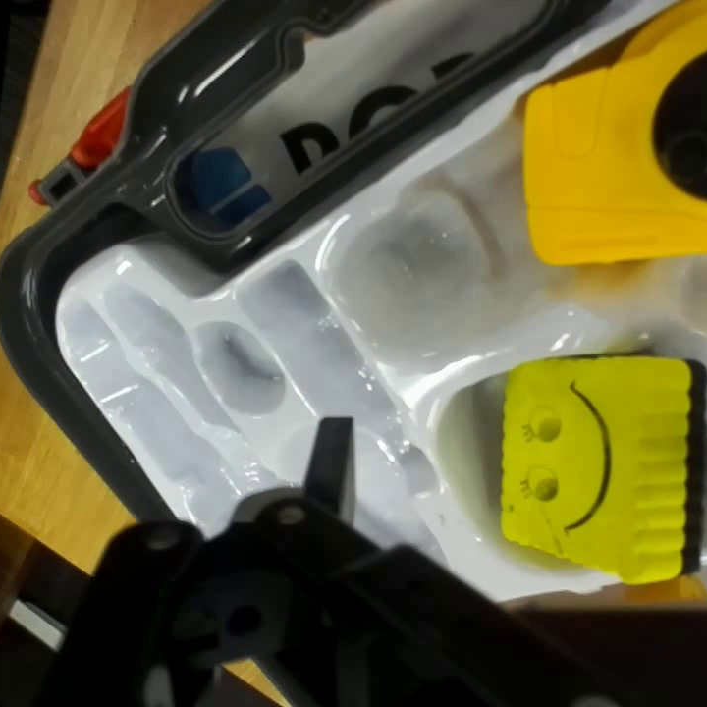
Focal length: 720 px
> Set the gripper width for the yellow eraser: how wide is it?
Roughly 4.9 cm
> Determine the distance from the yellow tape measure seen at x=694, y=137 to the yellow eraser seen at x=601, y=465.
Roughly 7.1 cm
